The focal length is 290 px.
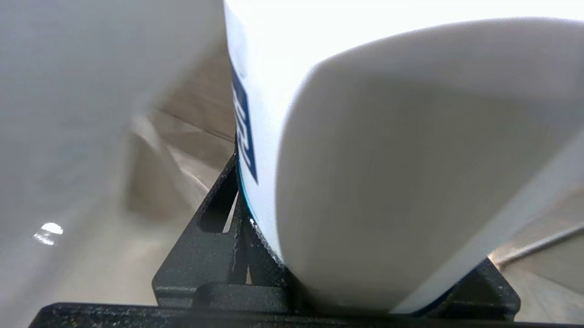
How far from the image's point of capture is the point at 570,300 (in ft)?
1.338
